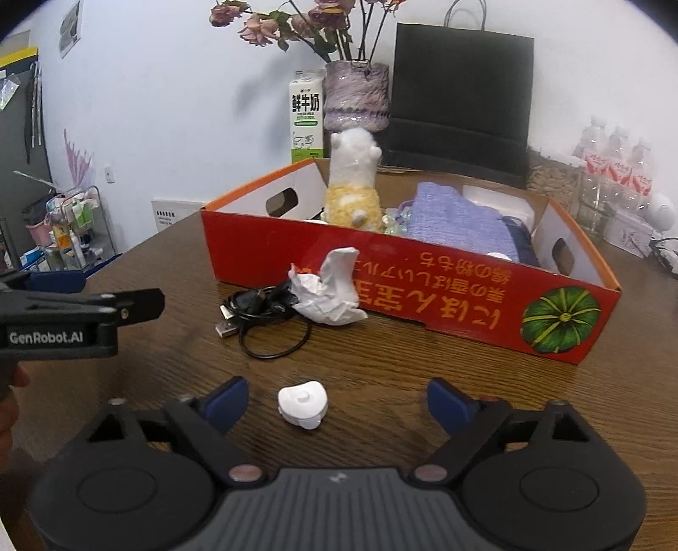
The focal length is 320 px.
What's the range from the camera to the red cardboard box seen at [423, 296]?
20.9 cm
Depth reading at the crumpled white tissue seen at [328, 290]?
20.3 cm
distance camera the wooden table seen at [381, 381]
19.1 cm
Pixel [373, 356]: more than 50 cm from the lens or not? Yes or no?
no
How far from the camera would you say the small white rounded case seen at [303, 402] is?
15.7 cm
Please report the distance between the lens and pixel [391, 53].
49.7 cm
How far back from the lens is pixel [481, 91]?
40.3 cm
